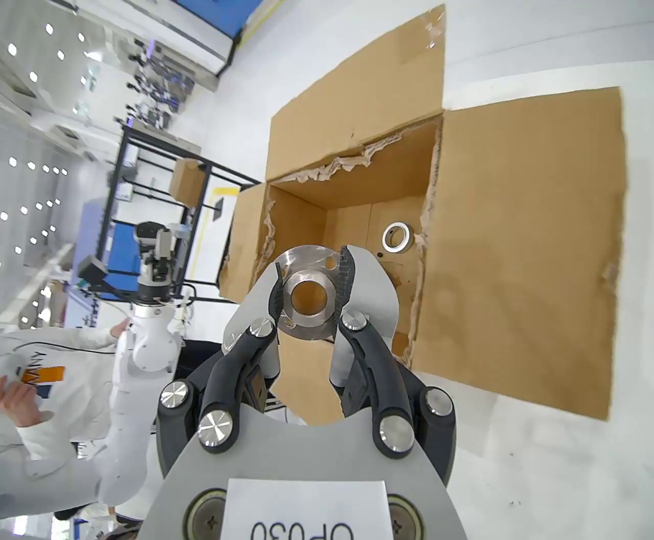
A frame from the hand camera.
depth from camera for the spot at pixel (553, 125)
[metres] ~0.160 m
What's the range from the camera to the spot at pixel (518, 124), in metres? ~0.175 m
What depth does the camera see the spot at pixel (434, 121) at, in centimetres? ~21.6 cm
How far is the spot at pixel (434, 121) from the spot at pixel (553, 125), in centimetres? ~9.1 cm
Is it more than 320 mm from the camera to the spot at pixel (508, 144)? no
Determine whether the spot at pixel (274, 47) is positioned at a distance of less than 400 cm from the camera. yes
